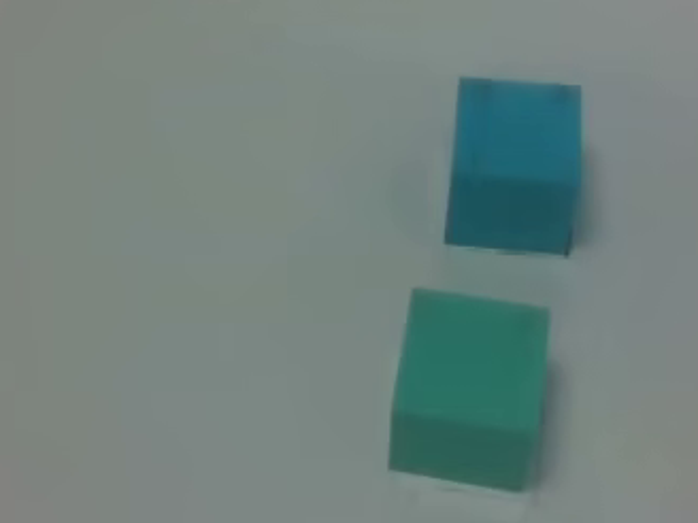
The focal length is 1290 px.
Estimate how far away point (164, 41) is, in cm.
49.7
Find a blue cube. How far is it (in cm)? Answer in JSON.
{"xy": [516, 162], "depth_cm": 40.4}
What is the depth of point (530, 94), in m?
0.422
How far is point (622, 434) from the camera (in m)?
0.391
